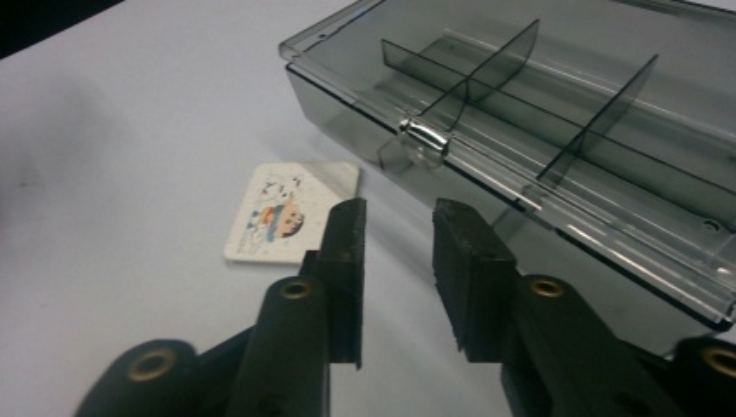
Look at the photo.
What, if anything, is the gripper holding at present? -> The gripper is not holding anything.
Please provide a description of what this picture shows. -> A dark gripper with two open jaws is positioned above a pale surface on which a transparent, smoke-tinted box with internal dividers and a small white square bearing a cartoon figure are resting.
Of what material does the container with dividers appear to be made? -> It appears to be made of transparent plastic.
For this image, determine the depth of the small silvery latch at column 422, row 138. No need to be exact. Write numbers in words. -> thirteen centimetres
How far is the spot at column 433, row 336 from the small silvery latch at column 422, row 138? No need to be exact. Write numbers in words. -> seven centimetres
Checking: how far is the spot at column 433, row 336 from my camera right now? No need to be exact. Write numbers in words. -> fourteen centimetres
